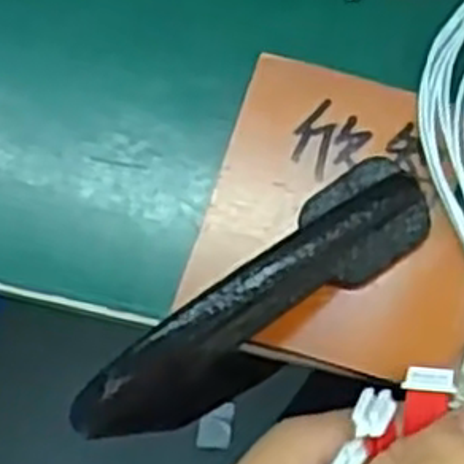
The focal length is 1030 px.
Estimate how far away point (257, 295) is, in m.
0.231
